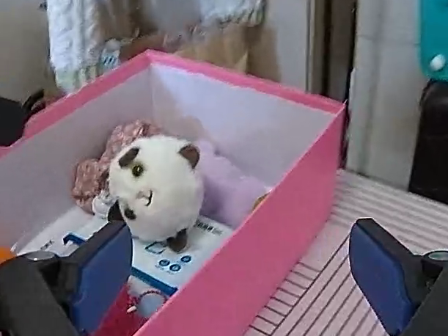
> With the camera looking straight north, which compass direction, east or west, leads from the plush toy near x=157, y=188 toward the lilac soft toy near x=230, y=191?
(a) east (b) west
(a)
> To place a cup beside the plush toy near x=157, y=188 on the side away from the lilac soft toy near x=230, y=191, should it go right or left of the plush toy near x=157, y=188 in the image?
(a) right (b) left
(b)
